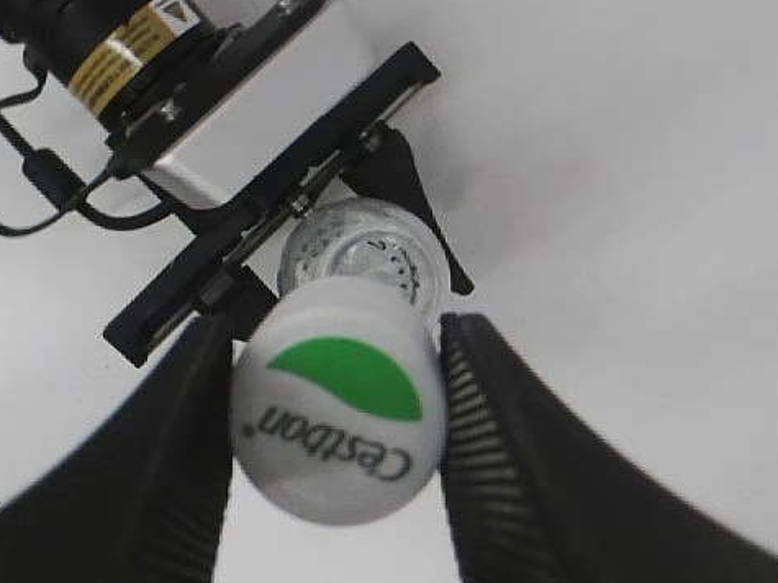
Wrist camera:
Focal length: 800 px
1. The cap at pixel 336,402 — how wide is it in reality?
2.8 centimeters
